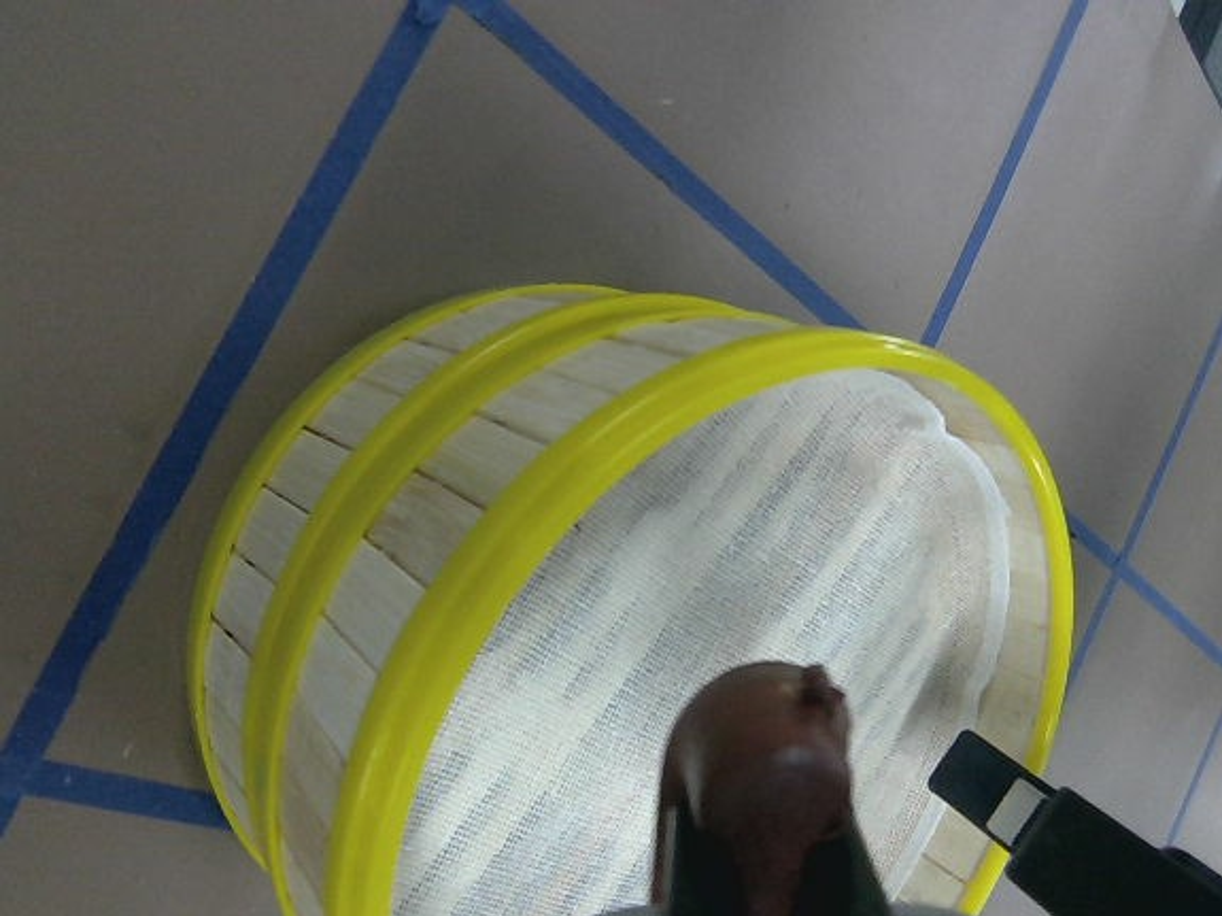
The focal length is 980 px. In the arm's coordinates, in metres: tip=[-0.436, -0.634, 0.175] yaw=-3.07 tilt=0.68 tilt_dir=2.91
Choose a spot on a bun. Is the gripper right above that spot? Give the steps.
Bun: at (766, 770)
Where the gripper would land: (515, 684)
Error right in the image ≈ -0.010 m, ignoring height (the point only appears right of the landing spot because of the viewpoint)
Error up in the image ≈ 0.027 m, ignoring height (the point only appears below the landing spot because of the viewpoint)
Image right, in the arm's axes = (cos(yaw), sin(yaw)) = (cos(-3.07), sin(-3.07)) = (-0.997, -0.072)
Image up, in the arm's axes = (-sin(yaw), cos(yaw)) = (0.072, -0.997)
Move = error right * image right + error up * image up = -0.010 * (-0.997, -0.072) + 0.027 * (0.072, -0.997) = (0.012, -0.026) m
New position = tip + move = (-0.436, -0.634) + (0.012, -0.026) = (-0.424, -0.660) m
Distance to move = sqrt(0.012^2 + (-0.026)^2) = 0.029 m
Lined up (within 0.02 m)? 0.029 >= 0.02, so no
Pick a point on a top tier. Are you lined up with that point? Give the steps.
Top tier: at (532, 487)
Where the gripper would land: (515, 684)
Error right in the image ≈ -0.010 m
Error up in the image ≈ 0.055 m
Image right, in the arm's axes = (cos(yaw), sin(yaw)) = (cos(-3.07), sin(-3.07)) = (-0.997, -0.072)
Image up, in the arm's axes = (-sin(yaw), cos(yaw)) = (0.072, -0.997)
Move = error right * image right + error up * image up = -0.010 * (-0.997, -0.072) + 0.055 * (0.072, -0.997) = (0.014, -0.054) m
New position = tip + move = (-0.436, -0.634) + (0.014, -0.054) = (-0.422, -0.688) m
Distance to move = sqrt(0.014^2 + (-0.054)^2) = 0.056 m
Lined up (within 0.02 m)? 0.056 >= 0.02, so no
